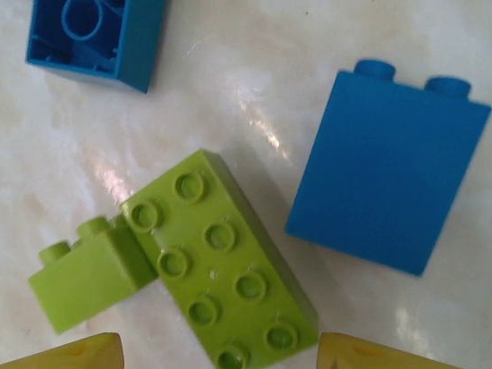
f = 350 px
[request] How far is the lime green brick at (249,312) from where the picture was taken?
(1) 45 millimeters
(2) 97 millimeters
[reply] (2) 97 millimeters
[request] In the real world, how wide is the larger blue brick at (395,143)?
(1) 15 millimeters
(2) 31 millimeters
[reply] (2) 31 millimeters
